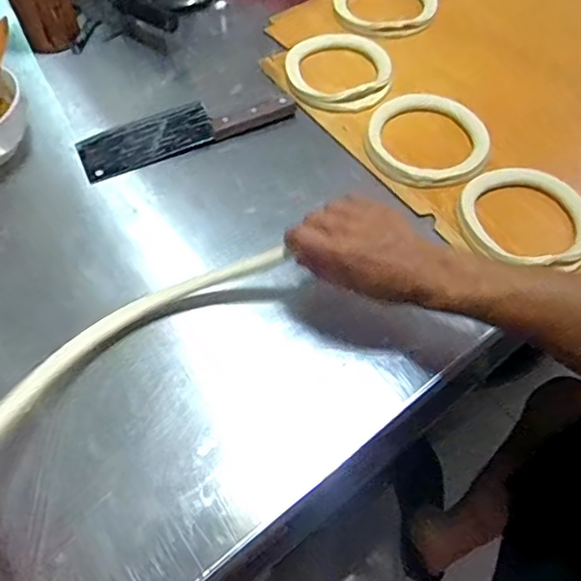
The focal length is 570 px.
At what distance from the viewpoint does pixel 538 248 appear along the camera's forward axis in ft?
2.177

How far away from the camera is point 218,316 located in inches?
24.63

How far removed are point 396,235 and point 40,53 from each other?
2.146ft

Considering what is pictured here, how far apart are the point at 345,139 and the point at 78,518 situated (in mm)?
539

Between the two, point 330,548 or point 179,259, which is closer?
point 179,259

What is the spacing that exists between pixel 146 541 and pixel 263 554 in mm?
728

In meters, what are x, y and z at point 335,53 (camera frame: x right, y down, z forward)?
(0.065, -0.340, 0.827)

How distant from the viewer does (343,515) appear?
47.49 inches

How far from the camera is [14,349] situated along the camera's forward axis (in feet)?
2.026

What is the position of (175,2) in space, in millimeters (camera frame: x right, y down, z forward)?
(-187, -469, 937)

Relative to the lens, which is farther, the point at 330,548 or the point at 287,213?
the point at 330,548

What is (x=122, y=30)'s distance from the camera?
87.5cm

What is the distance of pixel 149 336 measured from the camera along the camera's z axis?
0.619 meters

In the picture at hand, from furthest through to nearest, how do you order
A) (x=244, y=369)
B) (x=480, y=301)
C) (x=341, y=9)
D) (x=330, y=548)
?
(x=330, y=548)
(x=341, y=9)
(x=244, y=369)
(x=480, y=301)

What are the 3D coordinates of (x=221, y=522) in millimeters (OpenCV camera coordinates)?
(-60, 203, 502)

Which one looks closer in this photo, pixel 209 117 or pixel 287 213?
pixel 287 213

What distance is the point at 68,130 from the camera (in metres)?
0.786

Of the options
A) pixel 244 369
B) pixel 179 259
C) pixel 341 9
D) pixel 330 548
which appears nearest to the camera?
pixel 244 369

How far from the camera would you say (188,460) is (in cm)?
53.3

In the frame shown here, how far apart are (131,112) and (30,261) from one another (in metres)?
0.274

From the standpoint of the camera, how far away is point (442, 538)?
115.5 cm

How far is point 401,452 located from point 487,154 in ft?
2.237

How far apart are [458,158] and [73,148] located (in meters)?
0.513
